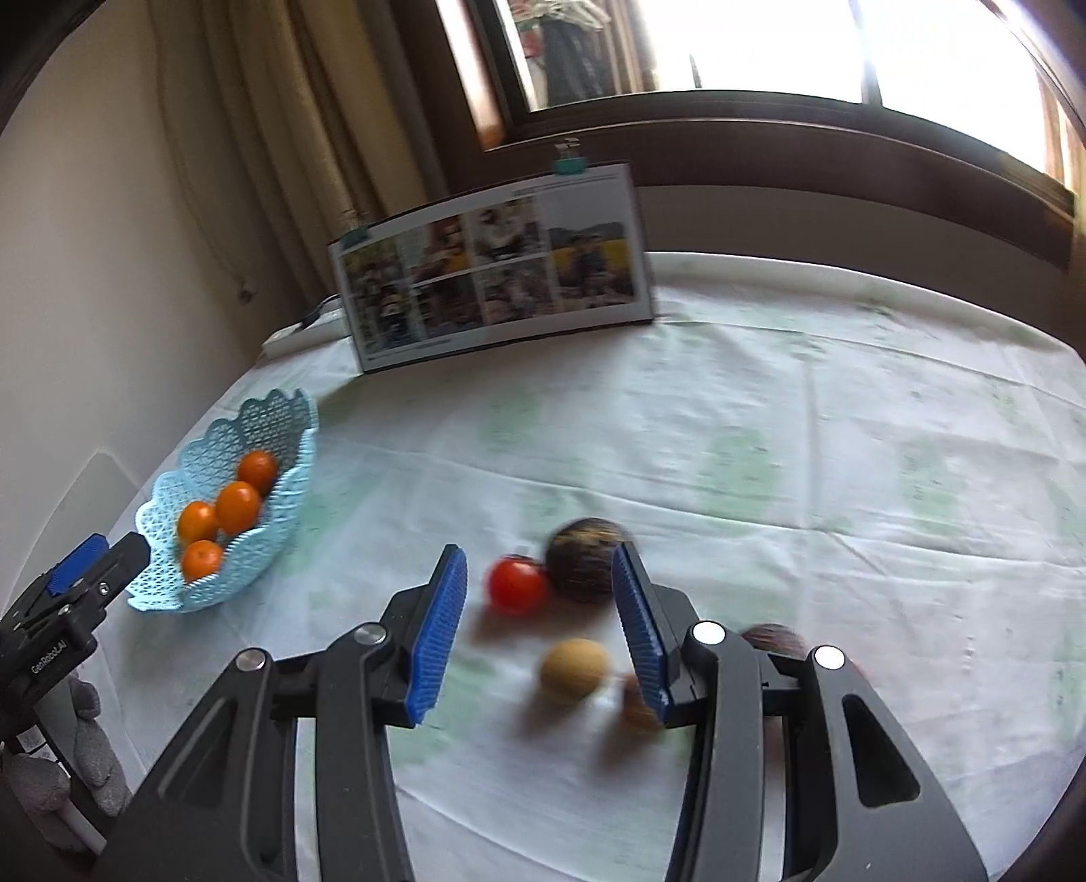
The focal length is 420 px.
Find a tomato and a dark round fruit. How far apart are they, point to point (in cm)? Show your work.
Tomato: pixel (514, 580), depth ≈ 17.0 cm
Dark round fruit: pixel (578, 552), depth ≈ 17.1 cm
Gap in the image plane ≈ 2.9 cm
Depth gap = 17.1 - 17.0 = 0.1 cm
Total distance = √(gap in the image plane² + depth gap²) = √(2.9² + 0.1²) = 2.9 cm
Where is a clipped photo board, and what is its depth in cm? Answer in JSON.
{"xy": [544, 255], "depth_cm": 32.6}
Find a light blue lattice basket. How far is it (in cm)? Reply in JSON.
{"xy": [277, 424], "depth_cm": 30.8}
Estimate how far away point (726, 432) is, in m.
0.228
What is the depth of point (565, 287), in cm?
33.6
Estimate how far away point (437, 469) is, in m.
0.263
